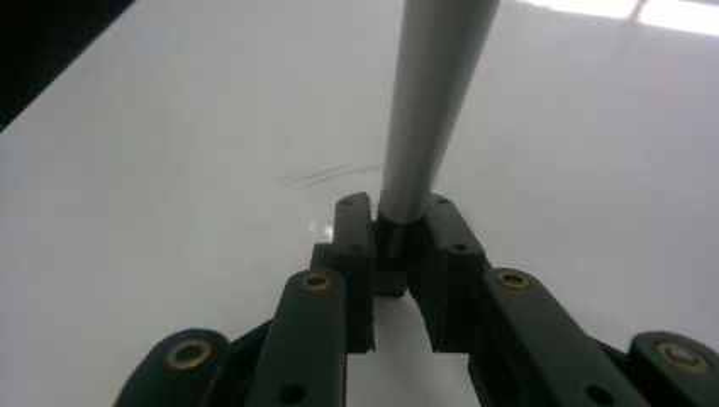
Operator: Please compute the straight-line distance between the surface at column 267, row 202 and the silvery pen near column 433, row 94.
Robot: 10.2 centimetres
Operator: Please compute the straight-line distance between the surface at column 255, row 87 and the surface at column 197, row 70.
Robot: 4.4 centimetres
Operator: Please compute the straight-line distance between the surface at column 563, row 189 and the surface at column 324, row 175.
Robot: 8.3 centimetres
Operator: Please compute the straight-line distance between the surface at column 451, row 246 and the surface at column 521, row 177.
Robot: 6.0 centimetres
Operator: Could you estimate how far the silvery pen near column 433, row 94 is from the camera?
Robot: 5.7 centimetres
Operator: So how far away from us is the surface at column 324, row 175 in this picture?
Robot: 14.4 centimetres
